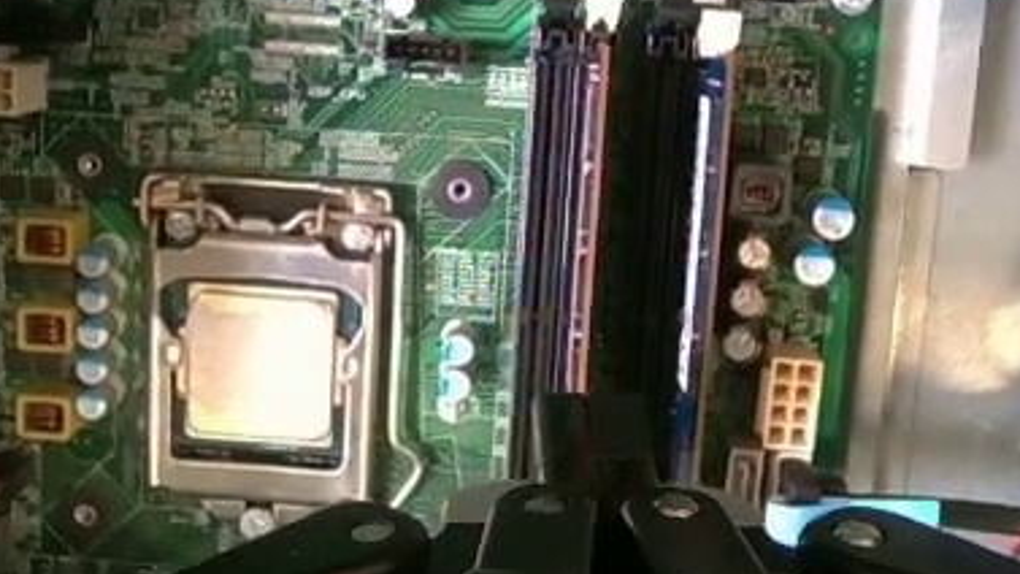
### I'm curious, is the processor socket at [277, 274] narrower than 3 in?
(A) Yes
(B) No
(A) Yes

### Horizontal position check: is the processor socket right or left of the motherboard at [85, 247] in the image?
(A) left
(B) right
(B) right

